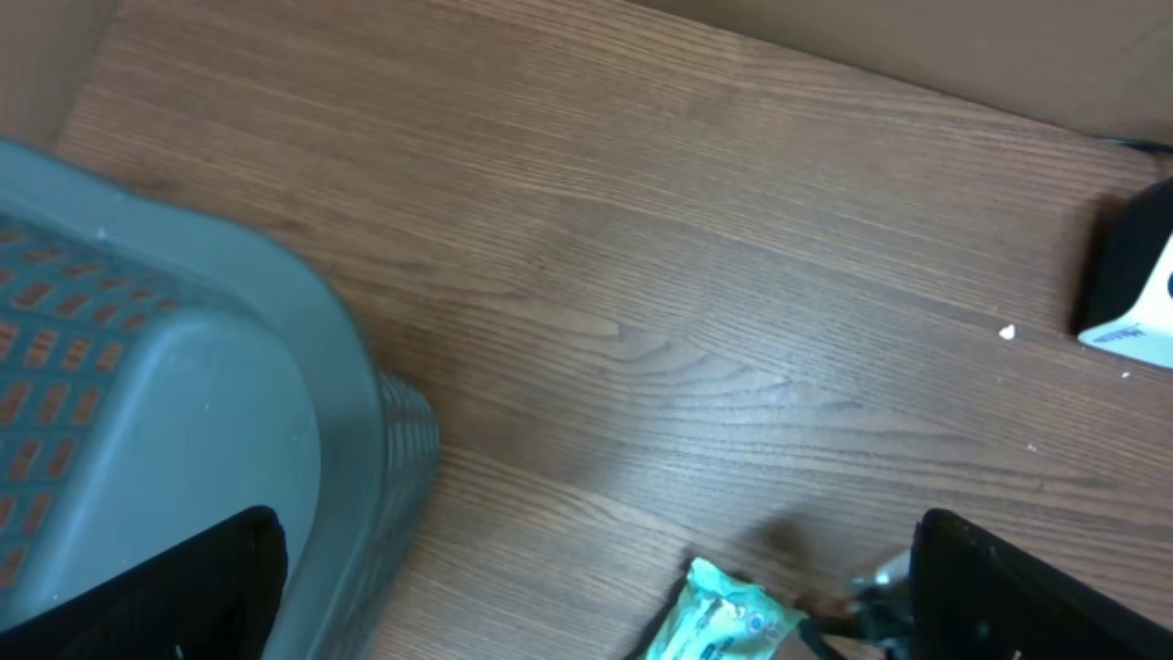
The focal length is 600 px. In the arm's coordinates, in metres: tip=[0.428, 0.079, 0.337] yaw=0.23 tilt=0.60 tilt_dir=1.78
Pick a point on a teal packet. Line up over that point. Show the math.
Teal packet: at (726, 624)
Going straight down, the gripper lands at: (579, 447)
Offset right in the image ~ 0.097 m
Offset up in the image ~ -0.111 m
Image right, in the arm's axes = (cos(yaw), sin(yaw)) = (cos(0.23), sin(0.23)) = (0.974, 0.228)
Image up, in the arm's axes = (-sin(yaw), cos(yaw)) = (-0.228, 0.974)
Move = offset right * image right + offset up * image up = 0.097 * (0.974, 0.228) + (-0.111) * (-0.228, 0.974) = (0.120, -0.086) m
New position = tip + move = (0.428, 0.079) + (0.120, -0.086) = (0.548, -0.007) m
Length of the move = sqrt(0.120**2 + (-0.086)**2) = 0.148 m
Lined up already (within 0.02 m)? 0.148 >= 0.02, so no
